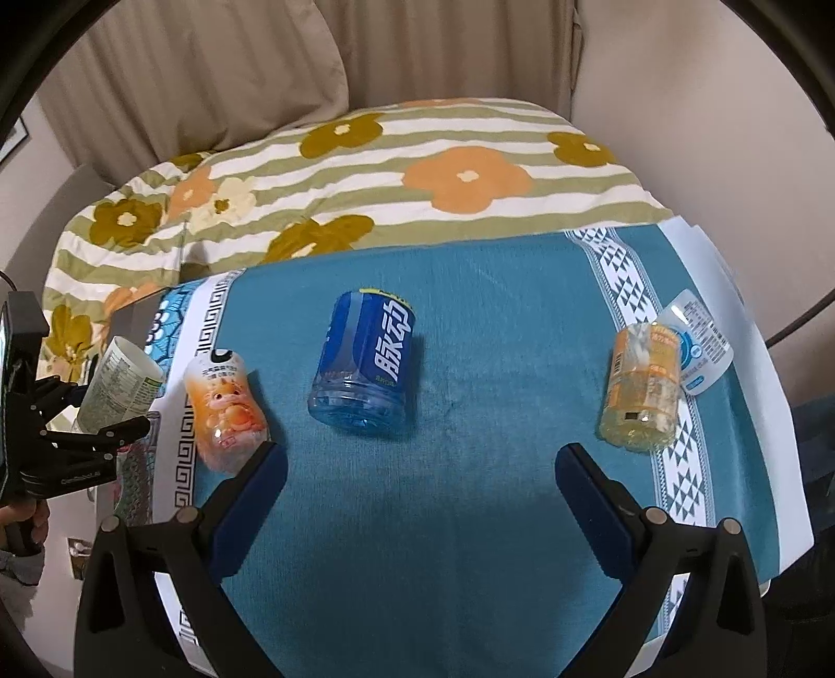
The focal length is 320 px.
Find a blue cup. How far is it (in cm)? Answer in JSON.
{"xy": [368, 360], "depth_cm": 19.3}
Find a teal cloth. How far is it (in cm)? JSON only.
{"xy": [470, 522], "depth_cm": 19.7}
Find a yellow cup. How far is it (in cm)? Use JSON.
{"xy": [642, 386], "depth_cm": 17.2}
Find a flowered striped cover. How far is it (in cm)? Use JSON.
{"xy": [366, 178], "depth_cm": 67.4}
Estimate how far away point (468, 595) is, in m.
0.17
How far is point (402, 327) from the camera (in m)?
0.22
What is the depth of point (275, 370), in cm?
26.4
